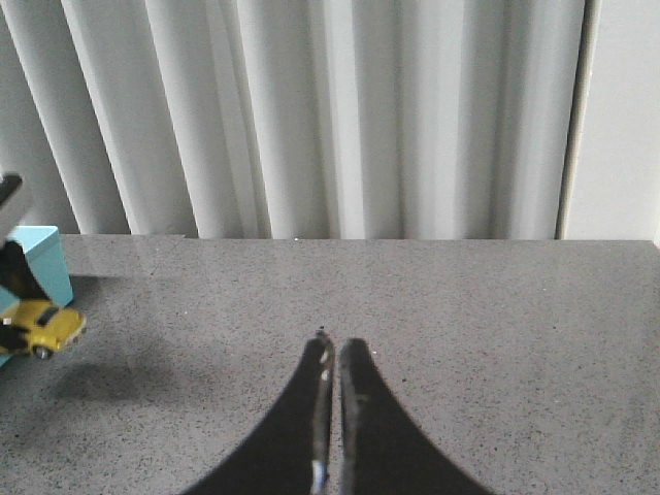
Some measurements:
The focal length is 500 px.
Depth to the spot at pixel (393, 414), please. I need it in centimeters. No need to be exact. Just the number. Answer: 8
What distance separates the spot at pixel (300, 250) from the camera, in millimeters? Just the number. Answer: 743
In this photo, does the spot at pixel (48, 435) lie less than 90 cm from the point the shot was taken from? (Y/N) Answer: Y
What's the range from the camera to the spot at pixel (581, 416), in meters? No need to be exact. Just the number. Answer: 0.44
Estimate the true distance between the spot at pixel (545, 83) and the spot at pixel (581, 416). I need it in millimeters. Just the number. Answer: 383
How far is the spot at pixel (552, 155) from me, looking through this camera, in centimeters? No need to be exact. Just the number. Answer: 65
